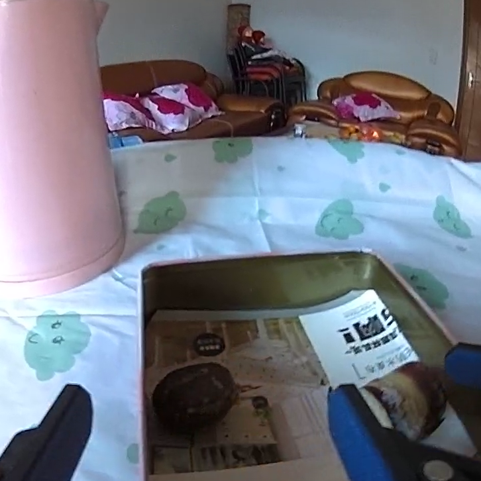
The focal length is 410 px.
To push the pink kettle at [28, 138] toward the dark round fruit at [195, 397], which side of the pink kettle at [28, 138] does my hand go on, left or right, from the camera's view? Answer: left
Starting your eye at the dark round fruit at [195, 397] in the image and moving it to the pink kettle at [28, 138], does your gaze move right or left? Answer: left
